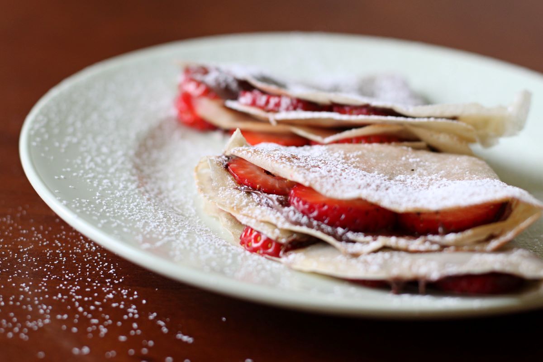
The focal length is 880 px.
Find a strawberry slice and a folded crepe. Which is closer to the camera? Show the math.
Strawberry slice: at (340, 210), depth: about 29.2 cm
Folded crepe: at (339, 125), depth: about 36.7 cm
Compare the depths: 29.2 < 36.7
Closer: strawberry slice
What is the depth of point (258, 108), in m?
0.380
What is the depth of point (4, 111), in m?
0.431
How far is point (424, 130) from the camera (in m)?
0.351
